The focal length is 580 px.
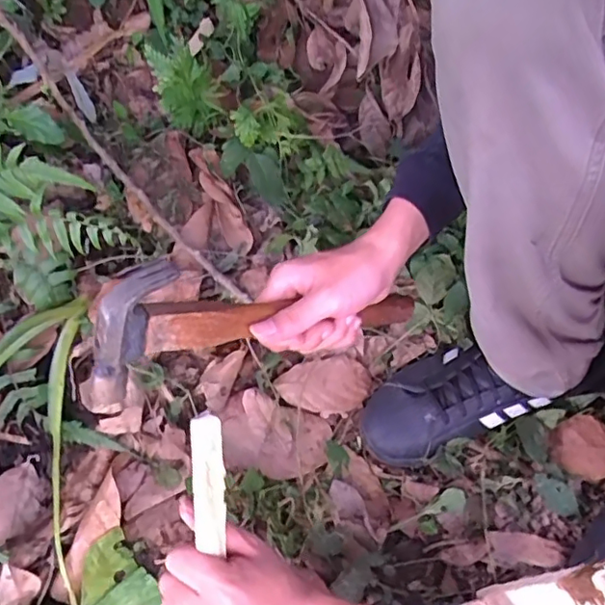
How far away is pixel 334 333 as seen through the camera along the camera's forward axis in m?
0.45

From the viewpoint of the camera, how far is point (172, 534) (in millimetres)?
549

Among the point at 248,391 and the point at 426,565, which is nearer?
the point at 426,565

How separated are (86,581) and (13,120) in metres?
0.43

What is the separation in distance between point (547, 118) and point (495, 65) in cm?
3.9

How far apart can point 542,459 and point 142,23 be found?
2.230ft

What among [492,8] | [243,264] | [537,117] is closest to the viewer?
[492,8]

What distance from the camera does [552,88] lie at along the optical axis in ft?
0.85

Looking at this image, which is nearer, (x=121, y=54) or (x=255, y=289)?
(x=255, y=289)

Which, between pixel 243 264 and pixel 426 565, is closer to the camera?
pixel 426 565

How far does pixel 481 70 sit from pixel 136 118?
54.4cm

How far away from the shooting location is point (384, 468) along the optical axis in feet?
1.87

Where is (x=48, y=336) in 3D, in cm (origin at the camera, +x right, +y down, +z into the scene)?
(-25.8, 3.5, 58.5)

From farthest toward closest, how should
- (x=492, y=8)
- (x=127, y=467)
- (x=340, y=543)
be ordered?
(x=127, y=467) > (x=340, y=543) > (x=492, y=8)

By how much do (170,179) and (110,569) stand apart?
409mm

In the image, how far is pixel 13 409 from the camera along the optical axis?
1.861 ft

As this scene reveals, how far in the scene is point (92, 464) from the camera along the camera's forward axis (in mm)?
556

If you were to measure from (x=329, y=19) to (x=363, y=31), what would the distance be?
0.25 meters

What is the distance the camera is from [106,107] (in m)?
0.68

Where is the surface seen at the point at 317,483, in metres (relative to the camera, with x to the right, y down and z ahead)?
(0.014, 0.173, 0.551)

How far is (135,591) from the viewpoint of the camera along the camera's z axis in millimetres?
521

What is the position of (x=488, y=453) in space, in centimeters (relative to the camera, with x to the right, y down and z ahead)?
(19.0, 15.3, 58.6)

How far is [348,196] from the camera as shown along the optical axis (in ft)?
2.14
